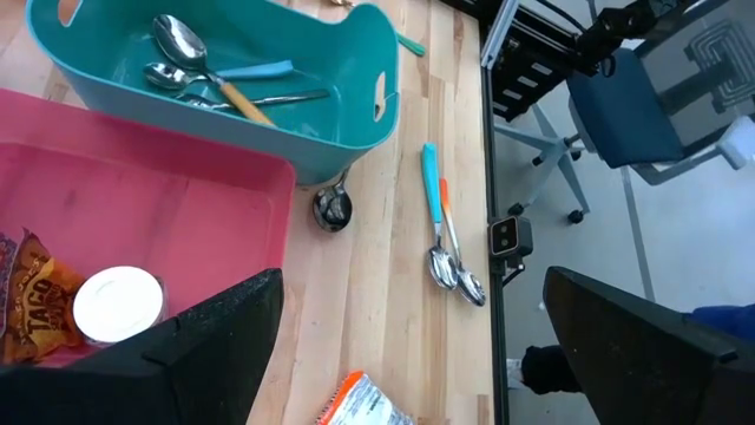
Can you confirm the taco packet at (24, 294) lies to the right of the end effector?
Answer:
No
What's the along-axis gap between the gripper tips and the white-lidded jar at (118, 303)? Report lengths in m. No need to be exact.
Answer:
0.09
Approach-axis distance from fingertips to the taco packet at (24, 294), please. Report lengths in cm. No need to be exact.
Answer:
8
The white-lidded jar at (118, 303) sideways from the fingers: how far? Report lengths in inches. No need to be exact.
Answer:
left by 6
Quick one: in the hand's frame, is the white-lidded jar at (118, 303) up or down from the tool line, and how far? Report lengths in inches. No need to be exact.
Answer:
down by 3
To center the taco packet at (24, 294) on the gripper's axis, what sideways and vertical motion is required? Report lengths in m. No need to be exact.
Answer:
left by 0.21; down by 0.06
